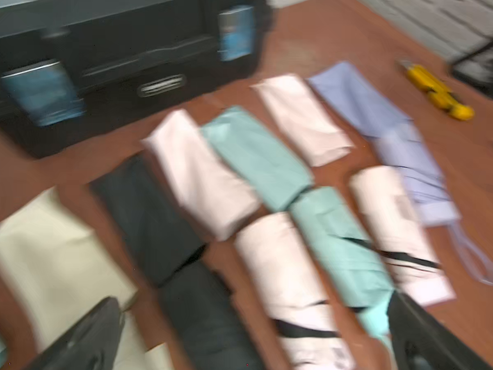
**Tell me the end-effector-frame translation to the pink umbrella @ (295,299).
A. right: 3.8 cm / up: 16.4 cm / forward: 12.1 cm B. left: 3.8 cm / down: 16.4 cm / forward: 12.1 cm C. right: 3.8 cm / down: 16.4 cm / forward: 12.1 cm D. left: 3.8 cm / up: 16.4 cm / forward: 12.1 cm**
C

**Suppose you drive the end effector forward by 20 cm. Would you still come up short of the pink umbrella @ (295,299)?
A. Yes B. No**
B

